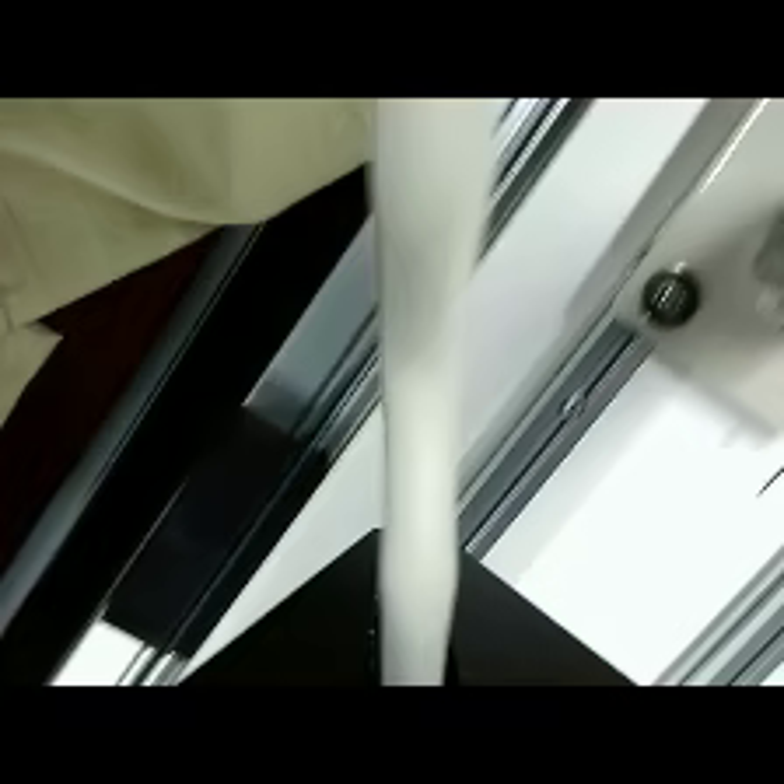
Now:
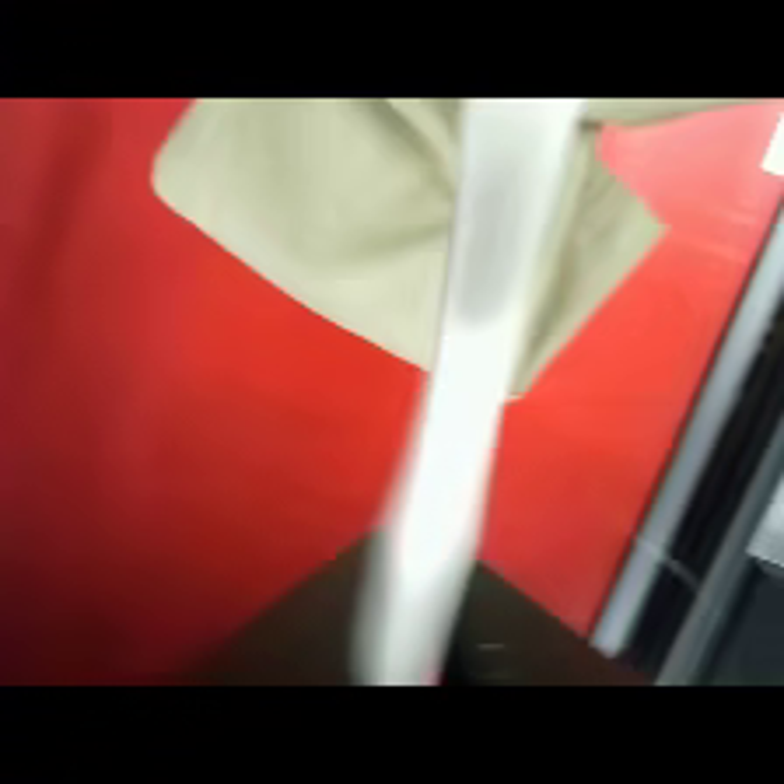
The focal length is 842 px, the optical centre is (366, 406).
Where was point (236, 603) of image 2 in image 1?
out of view
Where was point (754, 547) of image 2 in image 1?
[247, 397]
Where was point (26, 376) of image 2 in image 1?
out of view
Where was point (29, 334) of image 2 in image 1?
out of view
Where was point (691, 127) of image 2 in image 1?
out of view
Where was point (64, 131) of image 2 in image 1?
out of view
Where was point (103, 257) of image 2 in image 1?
out of view
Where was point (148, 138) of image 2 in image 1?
out of view
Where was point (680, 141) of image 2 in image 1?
out of view
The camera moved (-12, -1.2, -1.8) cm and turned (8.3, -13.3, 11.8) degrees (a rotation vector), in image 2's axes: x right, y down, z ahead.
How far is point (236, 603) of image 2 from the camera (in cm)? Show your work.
Same point in image 1: out of view, so can't triangulate
Estimated depth: about 36.1 cm
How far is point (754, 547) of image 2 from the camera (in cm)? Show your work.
Same point in image 1: (247, 397)
Lens distortion: small
With the camera's turn undone = (247, 397) rotated by (-8.3, 13.3, -11.8) degrees = (456, 524)
Disparity in x = 456 - 754 = -298 px
Pixels from centre = 456 - 366 = 90 px
Depth = (focal length * move right - pixels from centre * move ahead) / disparity = (842 * (-12) - 90 * (-1.8)) / (-298) = (-10104 - (-162)) / (-298) = -9942 / (-298) = 33.4 cm
